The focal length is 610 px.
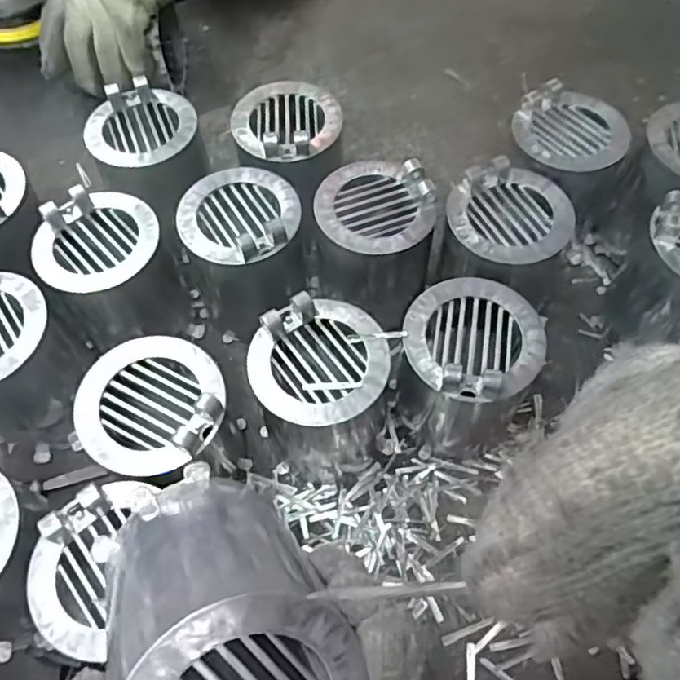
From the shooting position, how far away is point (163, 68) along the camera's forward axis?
60.3cm

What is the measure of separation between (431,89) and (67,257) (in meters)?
0.426

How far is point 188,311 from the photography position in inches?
20.01

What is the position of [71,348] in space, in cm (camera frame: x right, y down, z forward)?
(-18.8, 0.6, 42.8)

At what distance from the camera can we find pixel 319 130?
479mm

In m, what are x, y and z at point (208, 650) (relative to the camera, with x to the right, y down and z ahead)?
(-0.043, 0.101, 0.199)

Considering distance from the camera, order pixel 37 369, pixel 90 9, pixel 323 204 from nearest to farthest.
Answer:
pixel 37 369
pixel 323 204
pixel 90 9

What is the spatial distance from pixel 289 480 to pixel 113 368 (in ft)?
0.507

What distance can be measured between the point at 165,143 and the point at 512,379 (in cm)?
31.7

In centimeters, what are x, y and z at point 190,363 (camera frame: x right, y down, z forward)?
(-9.3, 1.4, 38.0)

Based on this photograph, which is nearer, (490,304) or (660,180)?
(490,304)

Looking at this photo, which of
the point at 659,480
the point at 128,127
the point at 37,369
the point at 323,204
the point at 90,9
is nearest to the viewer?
the point at 659,480

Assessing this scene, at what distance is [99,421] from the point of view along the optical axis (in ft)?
1.182

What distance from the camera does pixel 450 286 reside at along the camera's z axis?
40.4 cm

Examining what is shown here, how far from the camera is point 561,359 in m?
0.495

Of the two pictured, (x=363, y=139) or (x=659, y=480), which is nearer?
(x=659, y=480)

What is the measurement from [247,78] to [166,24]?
0.321 feet

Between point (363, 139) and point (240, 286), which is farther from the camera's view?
point (363, 139)

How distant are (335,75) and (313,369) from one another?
1.412ft

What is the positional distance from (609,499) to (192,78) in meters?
0.686

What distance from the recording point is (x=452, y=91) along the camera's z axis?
0.653 metres

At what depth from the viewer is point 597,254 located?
0.551 metres

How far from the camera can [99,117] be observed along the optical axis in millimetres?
491
